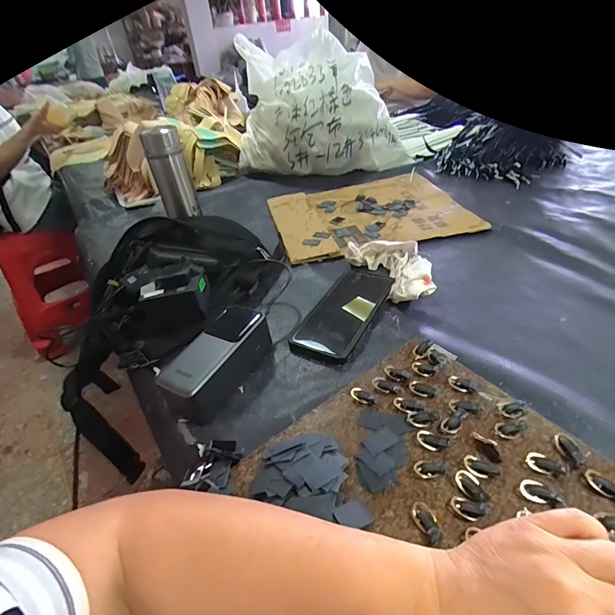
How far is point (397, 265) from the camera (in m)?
0.482
